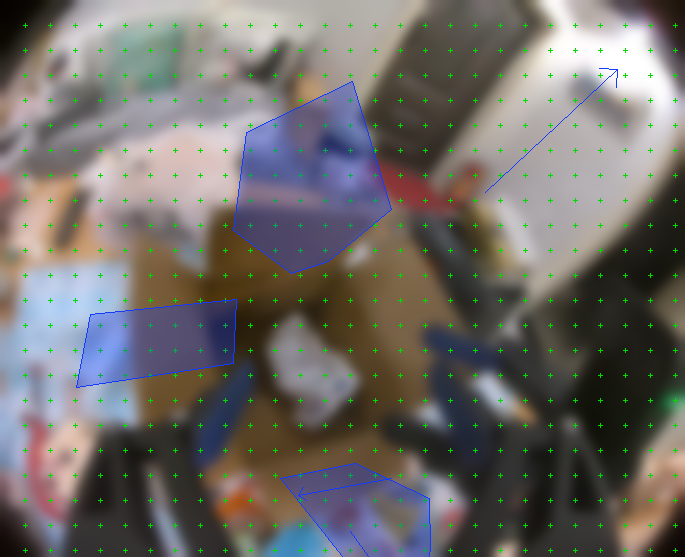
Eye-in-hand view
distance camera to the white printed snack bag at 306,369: 24.3 centimeters.
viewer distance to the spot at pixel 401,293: 22.9 centimeters.
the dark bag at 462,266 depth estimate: 39.7 centimeters.
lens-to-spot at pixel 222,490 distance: 18.5 centimeters.
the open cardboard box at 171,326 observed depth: 13.2 centimeters.
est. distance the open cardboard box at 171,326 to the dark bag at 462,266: 40.5 centimeters.
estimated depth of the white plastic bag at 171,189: 21.0 centimeters.
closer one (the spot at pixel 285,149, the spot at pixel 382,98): The spot at pixel 285,149.
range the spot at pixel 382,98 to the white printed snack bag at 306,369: 191.3 centimeters.
